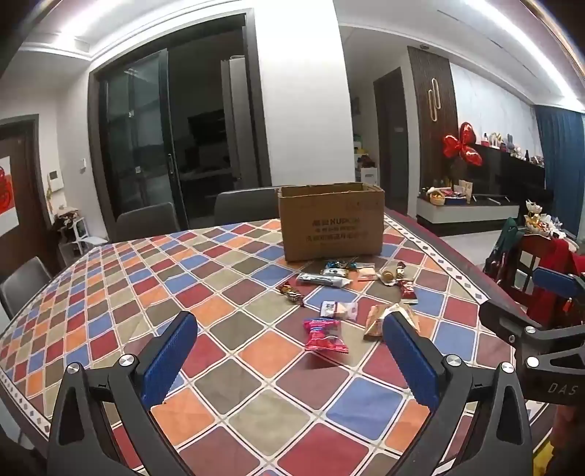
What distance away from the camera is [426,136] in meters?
2.009

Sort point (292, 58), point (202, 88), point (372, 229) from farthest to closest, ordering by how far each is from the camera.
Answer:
point (202, 88), point (292, 58), point (372, 229)

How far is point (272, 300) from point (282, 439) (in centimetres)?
24.2

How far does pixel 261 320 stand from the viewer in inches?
13.59

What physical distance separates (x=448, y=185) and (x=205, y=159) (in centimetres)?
279.2

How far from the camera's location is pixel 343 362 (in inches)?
10.18

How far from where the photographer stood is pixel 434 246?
1.640ft

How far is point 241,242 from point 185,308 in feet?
0.921

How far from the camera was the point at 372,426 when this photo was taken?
0.563 ft

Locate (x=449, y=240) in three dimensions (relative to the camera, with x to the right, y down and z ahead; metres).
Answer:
(1.774, -0.098, 2.033)

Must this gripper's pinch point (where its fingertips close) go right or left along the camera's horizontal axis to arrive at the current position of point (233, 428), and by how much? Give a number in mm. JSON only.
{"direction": "left", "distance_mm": 62}

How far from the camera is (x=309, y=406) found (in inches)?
8.16

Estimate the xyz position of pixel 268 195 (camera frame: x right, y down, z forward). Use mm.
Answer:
(-84, -213, 872)

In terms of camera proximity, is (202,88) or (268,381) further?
(202,88)

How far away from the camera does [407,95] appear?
1948 mm

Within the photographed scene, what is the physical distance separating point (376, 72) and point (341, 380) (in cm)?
379.1

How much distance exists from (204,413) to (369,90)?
4.072 meters

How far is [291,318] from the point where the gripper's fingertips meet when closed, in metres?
0.226

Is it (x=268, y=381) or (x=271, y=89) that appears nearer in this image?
(x=268, y=381)

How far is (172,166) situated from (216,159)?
0.619m

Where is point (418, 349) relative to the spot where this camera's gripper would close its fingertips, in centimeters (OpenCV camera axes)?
(5.2, 0.5, -5.7)

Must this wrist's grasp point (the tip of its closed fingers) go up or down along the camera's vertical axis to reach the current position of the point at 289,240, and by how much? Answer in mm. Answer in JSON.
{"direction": "up", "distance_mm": 54}

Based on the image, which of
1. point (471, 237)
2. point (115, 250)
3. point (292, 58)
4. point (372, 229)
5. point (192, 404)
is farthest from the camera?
point (471, 237)

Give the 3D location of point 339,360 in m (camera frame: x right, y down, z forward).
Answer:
(0.065, 0.145, 0.262)

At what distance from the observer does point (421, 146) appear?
2.069 meters

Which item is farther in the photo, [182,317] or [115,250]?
[115,250]

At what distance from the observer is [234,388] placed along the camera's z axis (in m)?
0.233
